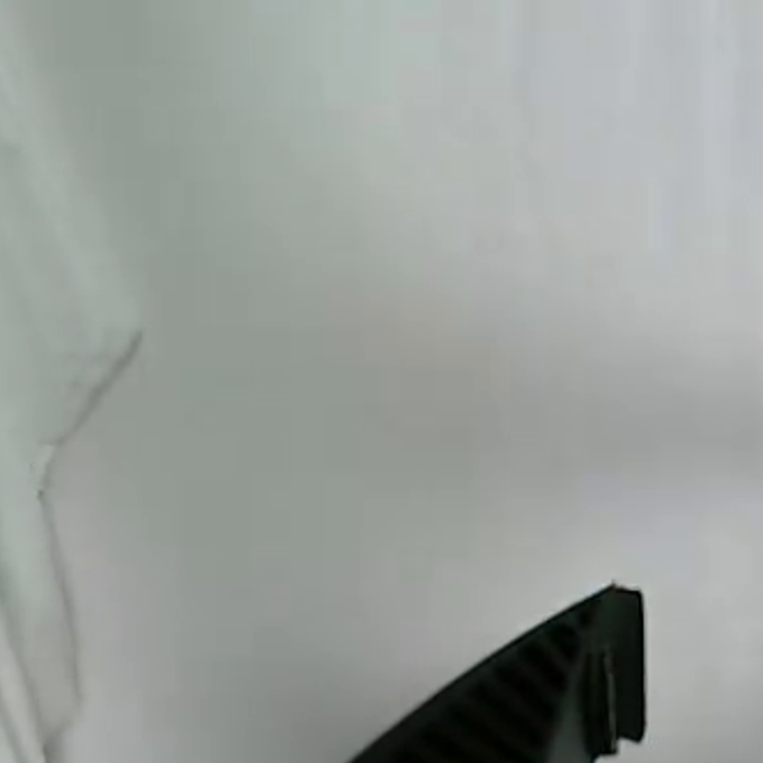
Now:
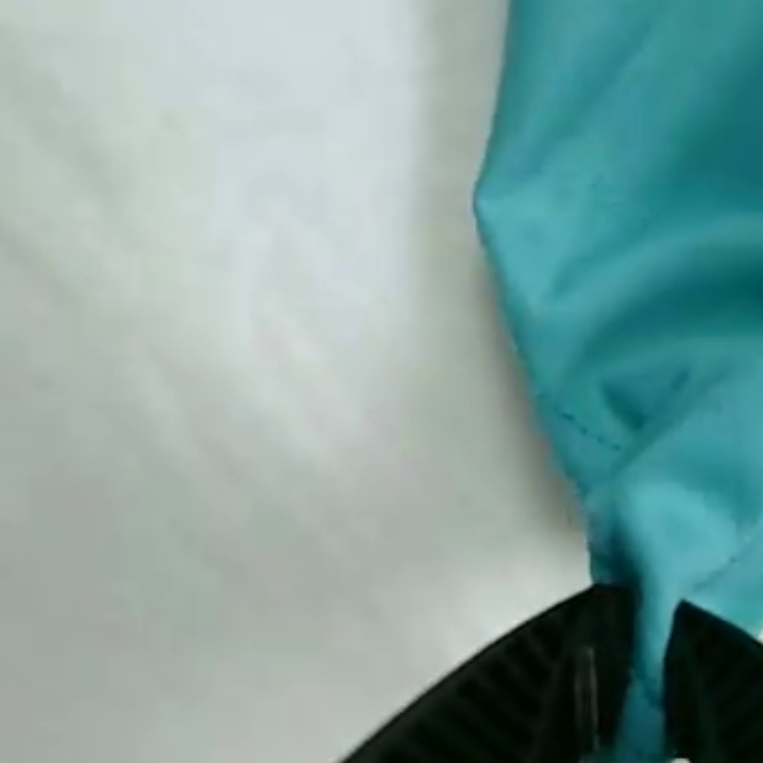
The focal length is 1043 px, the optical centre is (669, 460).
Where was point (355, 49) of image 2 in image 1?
out of view
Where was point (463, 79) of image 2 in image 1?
out of view
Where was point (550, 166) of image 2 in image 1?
out of view
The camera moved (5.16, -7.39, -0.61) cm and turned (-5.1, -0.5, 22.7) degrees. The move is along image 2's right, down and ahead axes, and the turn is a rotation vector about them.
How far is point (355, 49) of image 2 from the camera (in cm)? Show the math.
In image 1: out of view, so can't triangulate
Estimated depth ~ 14.0 cm
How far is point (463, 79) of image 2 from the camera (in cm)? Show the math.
In image 1: out of view, so can't triangulate
Estimated depth ~ 14.1 cm
